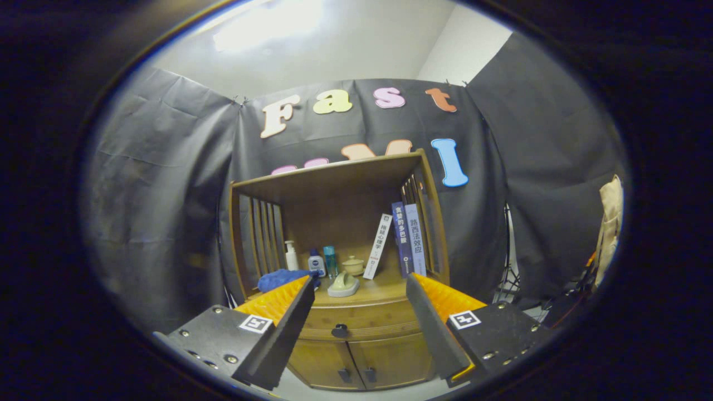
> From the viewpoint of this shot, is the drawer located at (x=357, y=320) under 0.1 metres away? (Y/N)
N
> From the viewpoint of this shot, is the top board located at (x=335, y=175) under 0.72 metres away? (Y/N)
Y
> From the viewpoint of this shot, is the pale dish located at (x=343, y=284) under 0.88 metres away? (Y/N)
Y
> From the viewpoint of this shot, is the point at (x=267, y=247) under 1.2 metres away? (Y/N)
Y
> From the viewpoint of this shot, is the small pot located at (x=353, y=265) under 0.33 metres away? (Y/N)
N
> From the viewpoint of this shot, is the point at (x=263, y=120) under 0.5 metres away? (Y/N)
N
